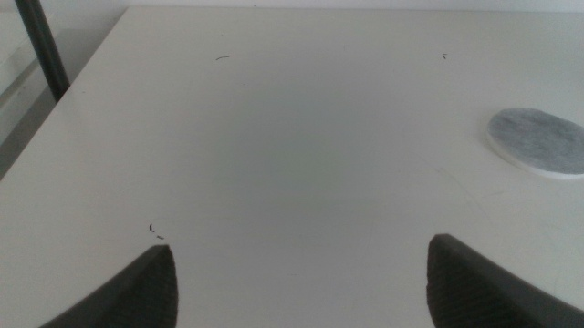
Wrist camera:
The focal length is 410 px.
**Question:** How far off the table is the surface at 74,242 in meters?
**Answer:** 0.000 metres.

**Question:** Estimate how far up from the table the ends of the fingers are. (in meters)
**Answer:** 0.114 metres.

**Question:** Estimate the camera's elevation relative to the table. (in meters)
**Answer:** 0.213 metres.

